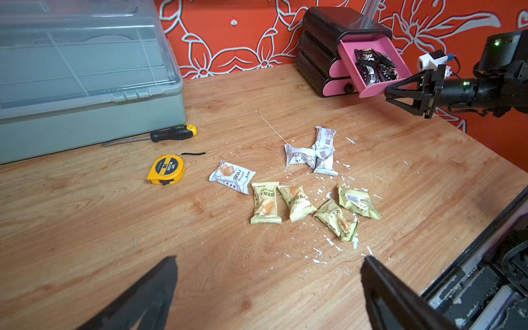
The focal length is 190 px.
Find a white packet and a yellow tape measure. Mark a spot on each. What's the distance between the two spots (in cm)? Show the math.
White packet: at (231, 175), depth ≈ 36.6 cm
Yellow tape measure: at (167, 170), depth ≈ 35.7 cm
Difference across the image ≈ 12.3 cm
Depth difference = 36.6 − 35.7 = 0.9 cm
Distance = √(difference across the image² + depth difference²) = √(12.3² + 0.9²) = 12.3 cm
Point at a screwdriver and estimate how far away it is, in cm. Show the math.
Location: (180, 132)
Edges: (102, 143), (196, 130)
Apparent size = √((196 − 102)² + (143 − 130)²) = 95 px
Real size ≈ 20.4 cm
Depth = focal length × real size ÷ apparent size = 190 × 20.4 ÷ 95 = 40.8 cm
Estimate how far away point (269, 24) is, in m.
0.626
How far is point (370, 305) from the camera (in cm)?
8.2
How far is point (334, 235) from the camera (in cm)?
32.9
